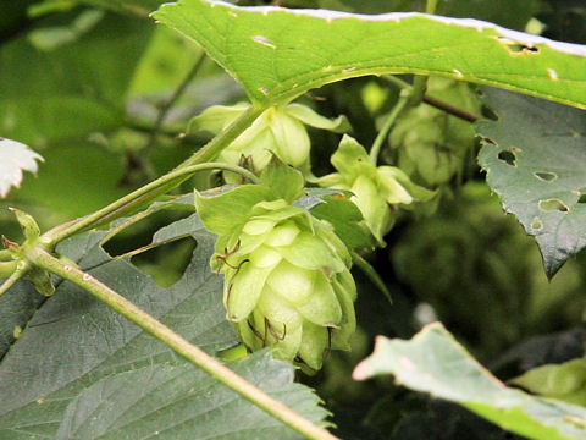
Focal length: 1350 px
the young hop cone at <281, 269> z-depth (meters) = 0.255
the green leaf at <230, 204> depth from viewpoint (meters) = 0.261
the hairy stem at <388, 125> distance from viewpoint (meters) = 0.321
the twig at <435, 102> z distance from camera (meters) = 0.324
